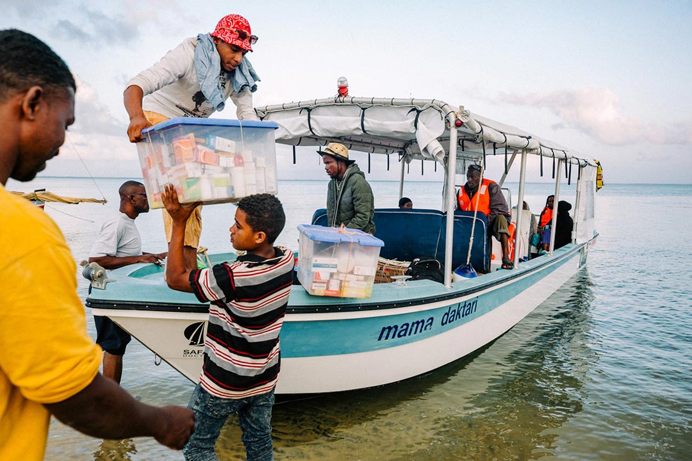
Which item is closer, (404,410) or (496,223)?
(404,410)

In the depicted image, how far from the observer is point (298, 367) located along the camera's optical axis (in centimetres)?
395

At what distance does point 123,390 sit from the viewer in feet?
3.87

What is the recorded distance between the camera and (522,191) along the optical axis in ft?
20.9

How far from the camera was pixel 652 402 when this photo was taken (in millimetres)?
5355

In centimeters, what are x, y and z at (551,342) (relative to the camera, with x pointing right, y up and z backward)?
(323, -176, -740)

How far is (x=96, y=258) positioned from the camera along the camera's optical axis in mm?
4070

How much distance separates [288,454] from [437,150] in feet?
9.61

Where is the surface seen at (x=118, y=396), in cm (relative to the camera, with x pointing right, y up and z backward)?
(-55, -40, -113)

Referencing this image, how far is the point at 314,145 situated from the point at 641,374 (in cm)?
526

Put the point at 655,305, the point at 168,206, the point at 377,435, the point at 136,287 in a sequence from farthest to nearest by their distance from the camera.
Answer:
the point at 655,305 → the point at 377,435 → the point at 136,287 → the point at 168,206

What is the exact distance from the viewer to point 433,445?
4.21 metres

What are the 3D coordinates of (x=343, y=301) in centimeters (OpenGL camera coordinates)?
(-2, -57, -380)

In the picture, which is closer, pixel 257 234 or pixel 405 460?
pixel 257 234

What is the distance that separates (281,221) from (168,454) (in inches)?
105

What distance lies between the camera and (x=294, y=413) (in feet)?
14.8

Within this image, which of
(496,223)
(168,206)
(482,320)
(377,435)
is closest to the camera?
(168,206)

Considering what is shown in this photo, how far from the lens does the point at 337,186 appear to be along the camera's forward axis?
204 inches

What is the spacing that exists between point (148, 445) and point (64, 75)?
3.93 metres

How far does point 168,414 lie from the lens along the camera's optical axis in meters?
1.31

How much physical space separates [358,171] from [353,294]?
1.78 m

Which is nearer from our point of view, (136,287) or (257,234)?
(257,234)

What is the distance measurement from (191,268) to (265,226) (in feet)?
3.66
